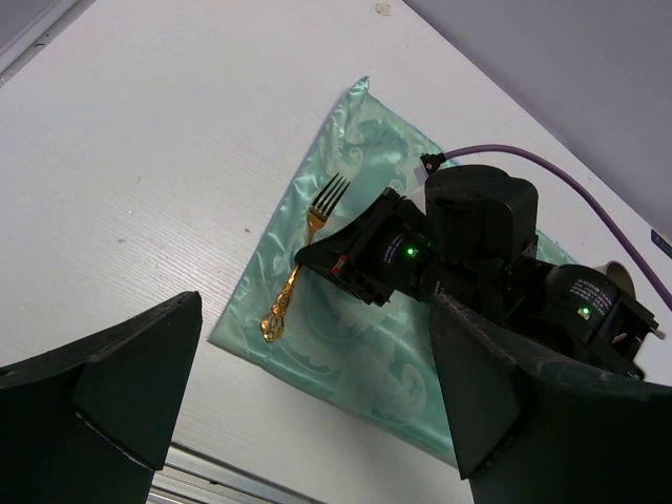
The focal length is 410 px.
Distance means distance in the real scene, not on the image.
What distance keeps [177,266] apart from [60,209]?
4.35 inches

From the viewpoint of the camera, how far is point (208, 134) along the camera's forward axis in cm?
44.2

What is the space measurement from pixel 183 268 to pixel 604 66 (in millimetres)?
705

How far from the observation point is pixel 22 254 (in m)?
0.338

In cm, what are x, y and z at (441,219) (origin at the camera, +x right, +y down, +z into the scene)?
(7.7, -2.4, 28.0)

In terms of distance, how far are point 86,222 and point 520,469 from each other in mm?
390

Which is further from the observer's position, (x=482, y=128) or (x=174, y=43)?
(x=482, y=128)

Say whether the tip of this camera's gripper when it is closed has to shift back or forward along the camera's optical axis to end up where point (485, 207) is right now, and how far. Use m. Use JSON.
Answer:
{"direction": "forward", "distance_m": 0.109}

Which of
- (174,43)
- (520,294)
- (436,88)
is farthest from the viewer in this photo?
(436,88)

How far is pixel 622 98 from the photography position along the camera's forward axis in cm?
68.2

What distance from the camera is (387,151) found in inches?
21.74

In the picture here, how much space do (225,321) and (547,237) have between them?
540 millimetres

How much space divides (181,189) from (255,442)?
0.839 feet

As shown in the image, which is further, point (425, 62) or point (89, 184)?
point (425, 62)

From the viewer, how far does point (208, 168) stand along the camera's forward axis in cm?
43.2

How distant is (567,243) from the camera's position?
2.289ft

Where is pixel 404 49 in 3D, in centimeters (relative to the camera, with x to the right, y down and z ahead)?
(11.8, -31.6, 62.8)

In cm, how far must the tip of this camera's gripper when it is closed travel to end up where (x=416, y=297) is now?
21.0

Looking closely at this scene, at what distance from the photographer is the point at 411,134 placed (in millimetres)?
579

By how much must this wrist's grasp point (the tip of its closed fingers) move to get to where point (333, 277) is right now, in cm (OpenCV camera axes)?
(1.0, 0.3, 23.4)

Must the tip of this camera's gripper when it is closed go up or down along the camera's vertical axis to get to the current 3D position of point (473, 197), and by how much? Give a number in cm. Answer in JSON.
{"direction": "up", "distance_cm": 5.3}

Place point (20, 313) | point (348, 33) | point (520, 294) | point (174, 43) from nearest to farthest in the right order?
point (520, 294) → point (20, 313) → point (174, 43) → point (348, 33)

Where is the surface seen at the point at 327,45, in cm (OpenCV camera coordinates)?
(-0.1, -28.4, 55.4)

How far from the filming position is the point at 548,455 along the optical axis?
0.223 feet

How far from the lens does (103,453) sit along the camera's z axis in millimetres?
86

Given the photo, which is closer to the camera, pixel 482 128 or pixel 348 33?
pixel 348 33

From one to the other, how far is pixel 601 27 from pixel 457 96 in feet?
0.724
